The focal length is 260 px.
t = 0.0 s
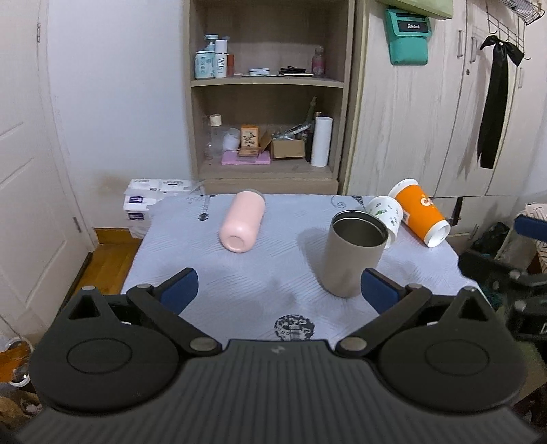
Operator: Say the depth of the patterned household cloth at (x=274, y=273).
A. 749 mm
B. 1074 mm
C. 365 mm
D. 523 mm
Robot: C.
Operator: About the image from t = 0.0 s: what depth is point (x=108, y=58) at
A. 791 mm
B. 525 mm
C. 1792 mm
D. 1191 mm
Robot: A.
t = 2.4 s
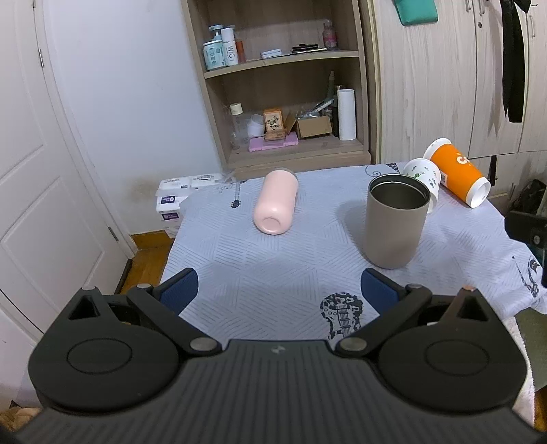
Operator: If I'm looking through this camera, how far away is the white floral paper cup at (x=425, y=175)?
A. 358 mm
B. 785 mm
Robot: A.
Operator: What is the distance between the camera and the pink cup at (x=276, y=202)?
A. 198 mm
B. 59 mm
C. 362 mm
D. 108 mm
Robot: C.
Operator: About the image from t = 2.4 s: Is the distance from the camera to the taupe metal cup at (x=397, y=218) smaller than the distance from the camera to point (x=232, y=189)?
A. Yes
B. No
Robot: A.
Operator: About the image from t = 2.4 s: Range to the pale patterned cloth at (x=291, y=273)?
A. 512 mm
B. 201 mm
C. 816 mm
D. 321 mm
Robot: D.
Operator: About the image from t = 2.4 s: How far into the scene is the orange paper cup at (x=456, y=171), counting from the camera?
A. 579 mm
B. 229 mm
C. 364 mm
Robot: C.
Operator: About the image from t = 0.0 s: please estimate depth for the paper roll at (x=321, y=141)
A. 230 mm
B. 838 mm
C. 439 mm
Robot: B.
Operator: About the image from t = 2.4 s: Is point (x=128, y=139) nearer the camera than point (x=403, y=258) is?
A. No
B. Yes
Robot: A.
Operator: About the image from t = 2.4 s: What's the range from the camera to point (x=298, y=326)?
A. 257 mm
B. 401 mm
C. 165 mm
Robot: A.
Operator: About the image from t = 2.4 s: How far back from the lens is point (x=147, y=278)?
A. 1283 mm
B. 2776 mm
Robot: A.
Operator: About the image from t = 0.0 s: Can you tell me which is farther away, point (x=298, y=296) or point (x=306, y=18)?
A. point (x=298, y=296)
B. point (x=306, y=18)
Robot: B.
